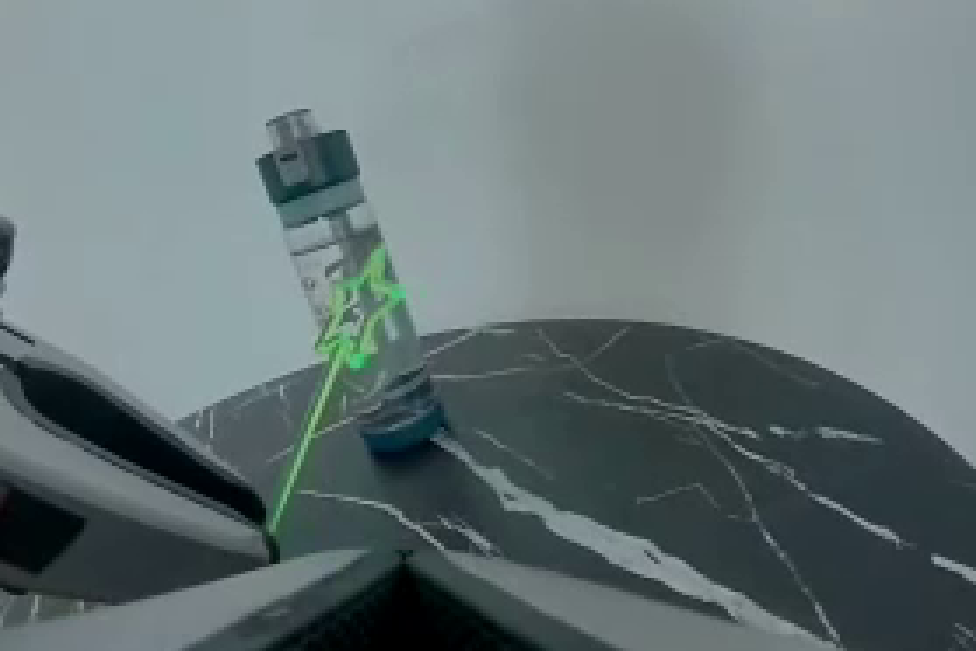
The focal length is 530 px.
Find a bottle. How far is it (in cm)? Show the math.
Pixel: (337, 250)
Opposite edges: (295, 115), (402, 448)
Size in pixels = √((402 - 295)² + (448 - 115)²) = 350 px
Actual size ≈ 25.4 cm
Distance from the camera = focal length · actual size / size in pixels = 530 · 25.4 / 350 = 38.5 cm
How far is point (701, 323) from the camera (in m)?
0.575
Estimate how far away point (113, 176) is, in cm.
88.2
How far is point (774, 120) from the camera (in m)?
0.469
